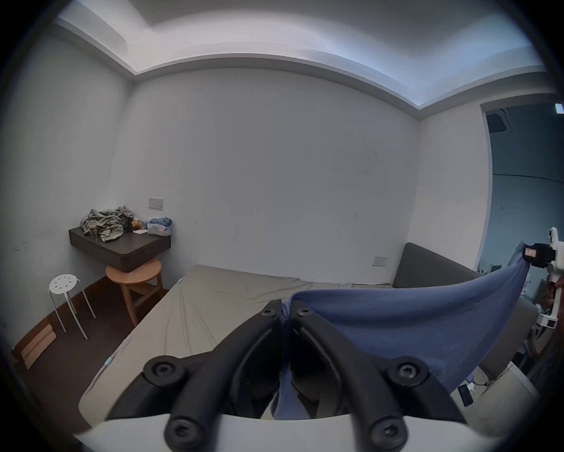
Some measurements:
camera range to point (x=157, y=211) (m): 1.30
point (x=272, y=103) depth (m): 1.17
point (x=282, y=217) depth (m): 1.36
